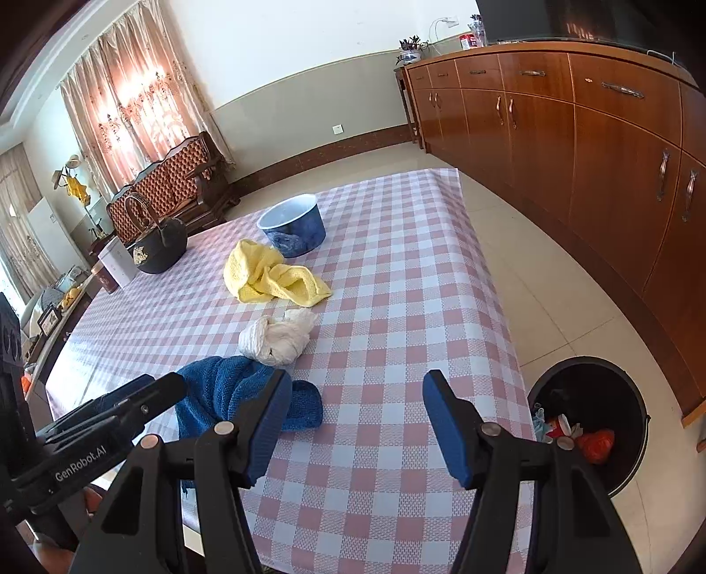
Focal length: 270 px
From the lens, pixel (376, 73) is about 180.4 centimetres away.
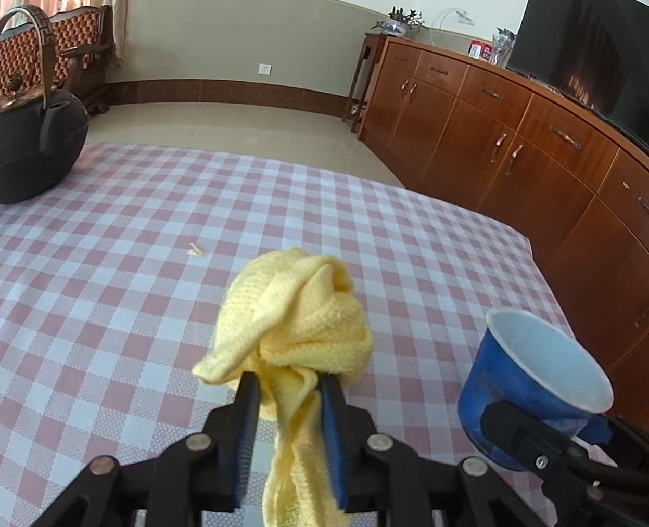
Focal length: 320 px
From the lens, pixel (38, 152) is about 16.9 centimetres away.
